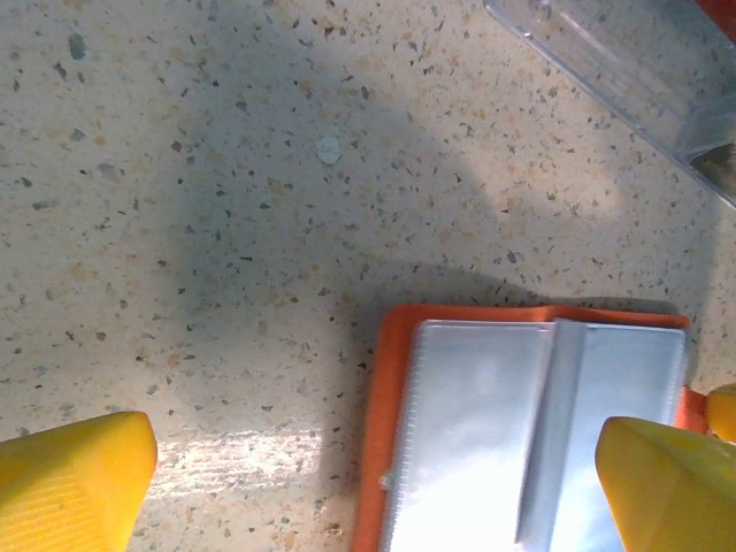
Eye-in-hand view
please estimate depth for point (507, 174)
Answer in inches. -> 5.9
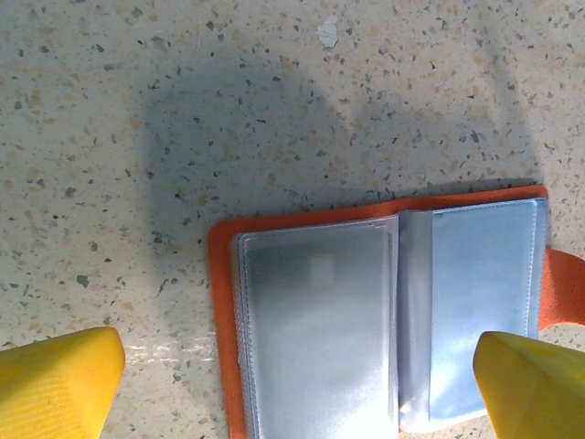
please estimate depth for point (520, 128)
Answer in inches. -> 5.9
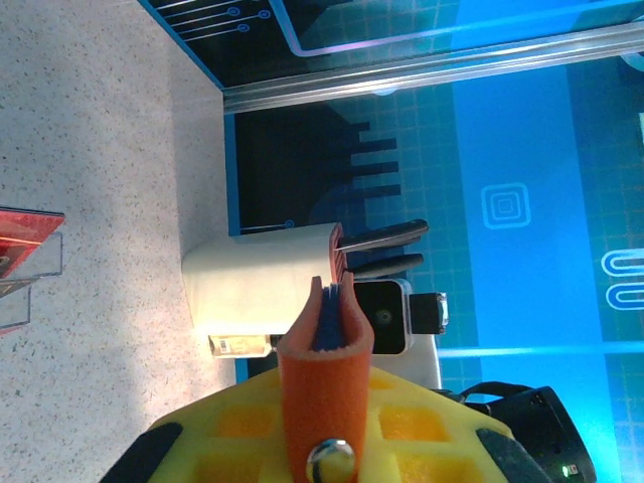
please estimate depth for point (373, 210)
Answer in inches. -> 28.0
